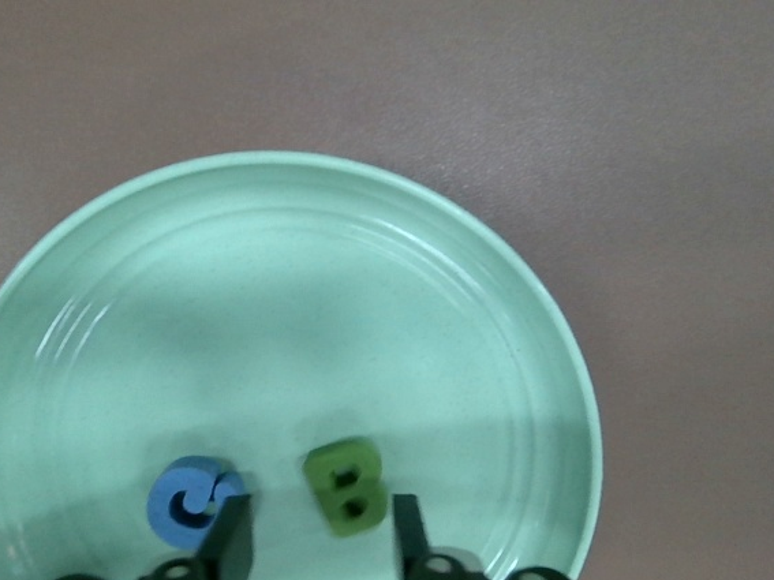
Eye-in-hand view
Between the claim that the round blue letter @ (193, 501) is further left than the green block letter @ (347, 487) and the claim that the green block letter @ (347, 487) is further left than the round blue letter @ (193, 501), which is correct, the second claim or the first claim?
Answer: The first claim
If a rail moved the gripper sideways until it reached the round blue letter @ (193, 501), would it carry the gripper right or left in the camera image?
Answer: Left
